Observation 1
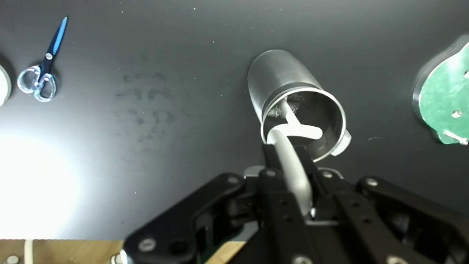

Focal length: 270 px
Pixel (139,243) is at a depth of 8.2 centimeters.
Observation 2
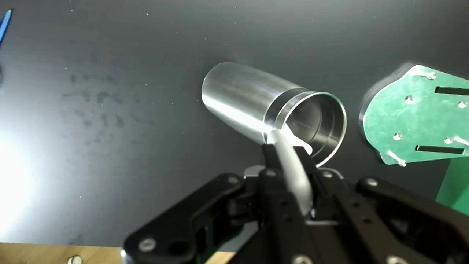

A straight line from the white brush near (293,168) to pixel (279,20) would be 38.0 centimeters long.
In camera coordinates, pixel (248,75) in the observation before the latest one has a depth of 45.5 centimeters.
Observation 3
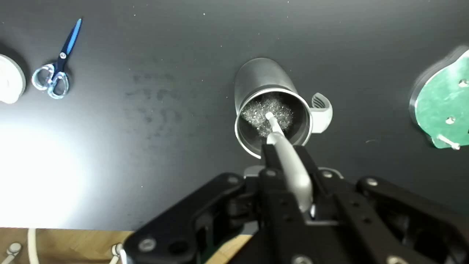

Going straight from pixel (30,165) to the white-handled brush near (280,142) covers 64.5 centimeters.
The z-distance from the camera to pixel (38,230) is 160.3 centimeters.
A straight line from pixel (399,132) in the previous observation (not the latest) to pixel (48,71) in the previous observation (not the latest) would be 64.5 centimeters long.
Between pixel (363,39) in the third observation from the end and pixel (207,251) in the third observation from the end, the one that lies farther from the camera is pixel (363,39) in the third observation from the end.
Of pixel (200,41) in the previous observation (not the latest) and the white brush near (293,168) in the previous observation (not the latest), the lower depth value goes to the white brush near (293,168) in the previous observation (not the latest).
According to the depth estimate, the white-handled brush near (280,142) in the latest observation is 16.4 centimeters from the camera.
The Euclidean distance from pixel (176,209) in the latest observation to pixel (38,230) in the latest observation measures 197.3 centimeters.
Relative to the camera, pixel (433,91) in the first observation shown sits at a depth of 46.9 centimeters.
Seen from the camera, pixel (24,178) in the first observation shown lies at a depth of 57.2 centimeters.
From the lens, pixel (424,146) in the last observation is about 55.3 centimeters away.
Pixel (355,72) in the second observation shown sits 48.4 centimeters from the camera.
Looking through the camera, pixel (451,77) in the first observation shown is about 46.1 centimeters away.
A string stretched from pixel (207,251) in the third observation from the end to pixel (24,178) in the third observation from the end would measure 64.5 centimeters.
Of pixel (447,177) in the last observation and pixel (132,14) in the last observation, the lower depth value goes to pixel (132,14) in the last observation.
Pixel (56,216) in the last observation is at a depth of 64.3 centimeters.
